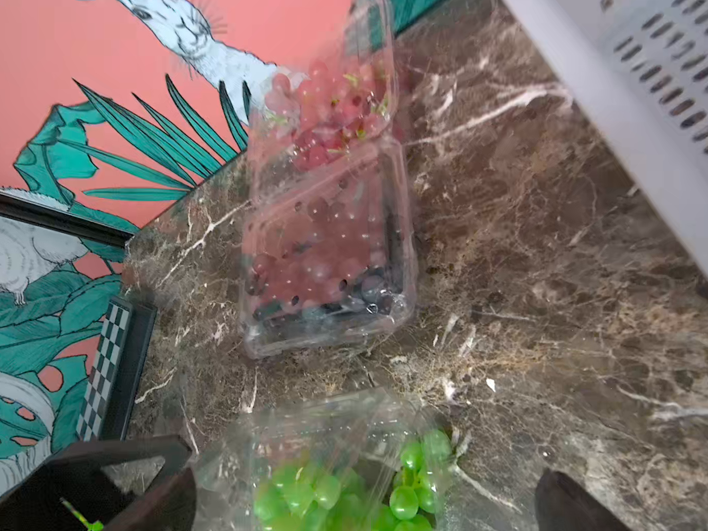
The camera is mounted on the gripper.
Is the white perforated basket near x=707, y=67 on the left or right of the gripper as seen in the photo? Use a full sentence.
Compared with the jaws, the white perforated basket near x=707, y=67 is off to the right.

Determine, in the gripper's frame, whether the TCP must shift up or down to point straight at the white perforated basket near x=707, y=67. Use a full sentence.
To aim directly at the white perforated basket near x=707, y=67, the end effector must shift, in its own frame, up.

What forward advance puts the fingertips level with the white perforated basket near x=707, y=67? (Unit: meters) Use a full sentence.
The along-axis distance from the fingertips to the white perforated basket near x=707, y=67 works out to 0.159 meters.

